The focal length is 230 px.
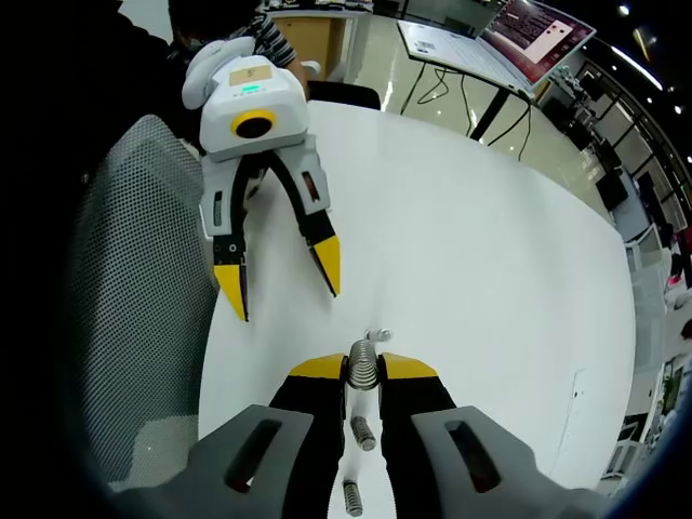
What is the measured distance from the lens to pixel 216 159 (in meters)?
0.134

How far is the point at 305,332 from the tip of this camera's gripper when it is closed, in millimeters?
106

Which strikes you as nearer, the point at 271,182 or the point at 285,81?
the point at 285,81

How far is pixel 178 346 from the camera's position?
18.4 centimetres

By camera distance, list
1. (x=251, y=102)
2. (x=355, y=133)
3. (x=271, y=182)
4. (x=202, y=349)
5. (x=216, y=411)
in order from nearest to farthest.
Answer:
(x=251, y=102) < (x=216, y=411) < (x=202, y=349) < (x=271, y=182) < (x=355, y=133)

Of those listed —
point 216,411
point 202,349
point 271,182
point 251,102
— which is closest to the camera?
point 251,102

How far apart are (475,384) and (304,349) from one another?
7.83 inches

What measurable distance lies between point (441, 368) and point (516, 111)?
340.7cm

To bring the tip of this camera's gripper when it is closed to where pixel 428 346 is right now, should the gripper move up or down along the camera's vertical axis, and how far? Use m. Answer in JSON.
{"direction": "down", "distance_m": 0.034}

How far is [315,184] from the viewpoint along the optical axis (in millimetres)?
169

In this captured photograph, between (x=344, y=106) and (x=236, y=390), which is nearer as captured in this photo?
(x=236, y=390)

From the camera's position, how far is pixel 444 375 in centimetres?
21.3

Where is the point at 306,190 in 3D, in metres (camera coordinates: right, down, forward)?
(-0.037, -0.051, 0.167)

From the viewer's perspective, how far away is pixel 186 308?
7.92 inches

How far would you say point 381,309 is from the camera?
234 mm

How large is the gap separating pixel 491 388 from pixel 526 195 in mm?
354

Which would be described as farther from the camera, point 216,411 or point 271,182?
point 271,182

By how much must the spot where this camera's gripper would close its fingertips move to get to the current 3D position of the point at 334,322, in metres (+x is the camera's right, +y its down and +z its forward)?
(-0.024, 0.004, 0.098)

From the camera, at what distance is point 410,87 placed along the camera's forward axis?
175.3 centimetres

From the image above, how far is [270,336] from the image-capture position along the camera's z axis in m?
0.210

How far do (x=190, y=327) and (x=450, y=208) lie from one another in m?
0.367

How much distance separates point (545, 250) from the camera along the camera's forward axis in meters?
0.301

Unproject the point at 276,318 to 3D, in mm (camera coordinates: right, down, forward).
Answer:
(-80, 62, 218)

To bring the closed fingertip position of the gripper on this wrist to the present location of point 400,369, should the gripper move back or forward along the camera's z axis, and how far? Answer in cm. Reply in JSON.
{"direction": "back", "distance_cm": 3.5}

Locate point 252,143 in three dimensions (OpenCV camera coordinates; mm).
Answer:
(-68, -76, 129)

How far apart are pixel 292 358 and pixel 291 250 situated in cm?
11.6

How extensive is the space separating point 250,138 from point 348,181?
0.605 feet
